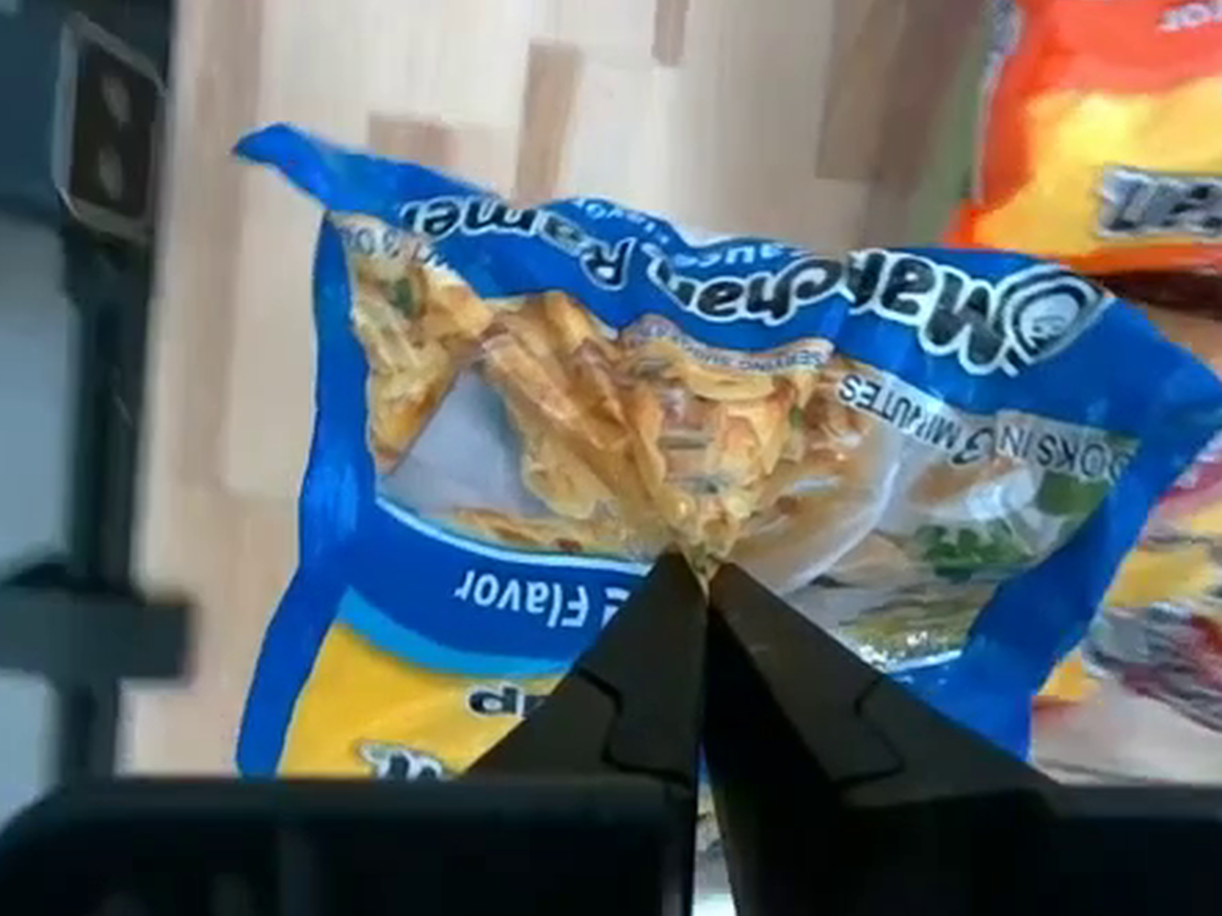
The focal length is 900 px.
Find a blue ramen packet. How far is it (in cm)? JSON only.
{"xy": [897, 426], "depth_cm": 11.9}
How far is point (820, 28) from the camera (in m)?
0.264
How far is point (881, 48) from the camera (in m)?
0.267
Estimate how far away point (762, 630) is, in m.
0.084
